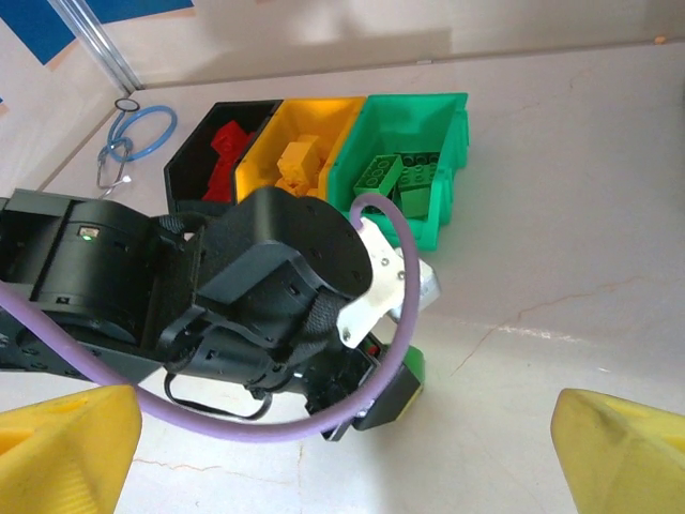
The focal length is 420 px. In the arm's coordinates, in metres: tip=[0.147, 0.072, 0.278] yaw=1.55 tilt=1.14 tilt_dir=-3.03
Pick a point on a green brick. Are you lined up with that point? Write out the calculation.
Green brick: pixel (381, 176)
Going straight down, the gripper lands: below the picture
Offset right in the picture ≈ -0.021 m
Offset up in the picture ≈ 0.323 m
Picture right, in the arm's axes = (cos(yaw), sin(yaw)) = (cos(1.55), sin(1.55)) = (0.021, 1.000)
Picture up, in the arm's axes = (-sin(yaw), cos(yaw)) = (-1.000, 0.021)
Move = offset right · picture right + offset up · picture up = -0.021 · (0.021, 1.000) + 0.323 · (-1.000, 0.021) = (-0.323, -0.014) m
New position = tip + move = (0.147, 0.072) + (-0.323, -0.014) = (-0.176, 0.058) m
Distance to move = √((-0.323)² + (-0.014)²) = 0.323 m
Lined up (within 0.02 m)? 0.323 ≥ 0.02, so no
